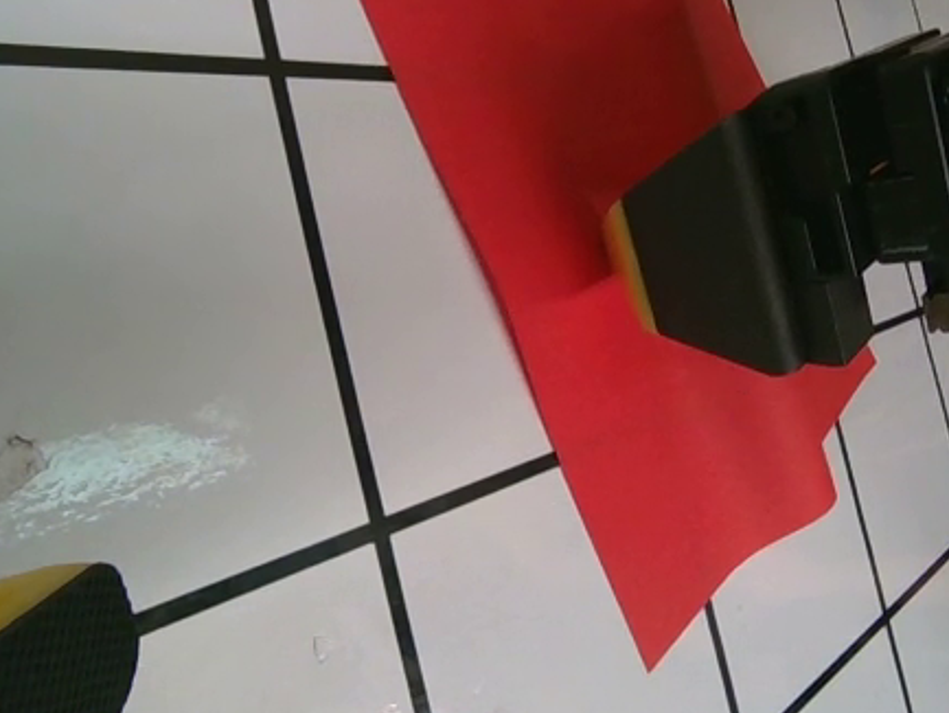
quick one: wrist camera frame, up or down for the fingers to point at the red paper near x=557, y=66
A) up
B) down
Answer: A)
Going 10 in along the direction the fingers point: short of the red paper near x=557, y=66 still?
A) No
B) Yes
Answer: A)
